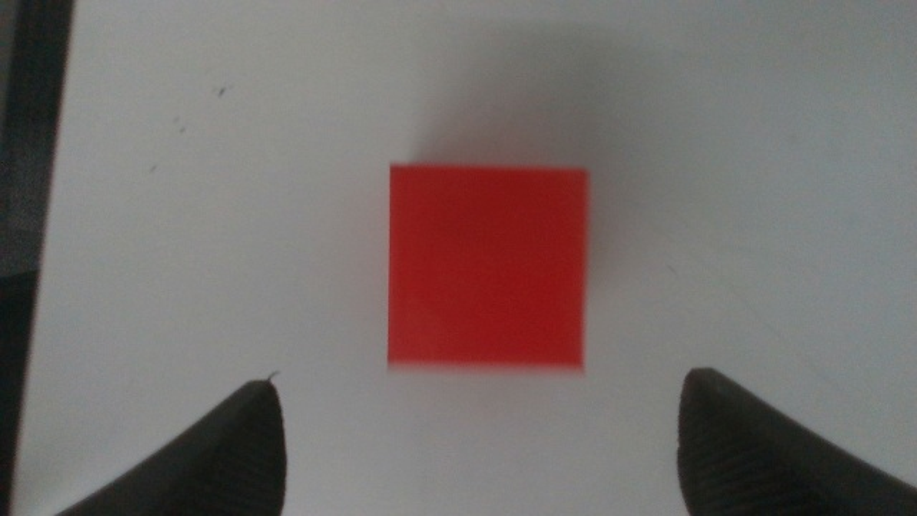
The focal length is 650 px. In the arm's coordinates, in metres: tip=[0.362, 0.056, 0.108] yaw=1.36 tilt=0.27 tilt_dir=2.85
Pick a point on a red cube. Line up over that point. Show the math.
Red cube: at (489, 221)
Where the gripper would land: (476, 357)
Error right in the image: about 0.005 m
Error up in the image: about 0.034 m
Image right, in the arm's axes = (cos(yaw), sin(yaw)) = (cos(1.36), sin(1.36)) = (0.209, 0.978)
Image up, in the arm's axes = (-sin(yaw), cos(yaw)) = (-0.978, 0.209)
Move = error right * image right + error up * image up = 0.005 * (0.209, 0.978) + 0.034 * (-0.978, 0.209) = (-0.032, 0.012) m
New position = tip + move = (0.362, 0.056) + (-0.032, 0.012) = (0.330, 0.068) m
Distance to move = sqrt((-0.032)^2 + 0.012^2) = 0.034 m
Lined up before the move (within 0.02 m)? 0.034 >= 0.02, so no
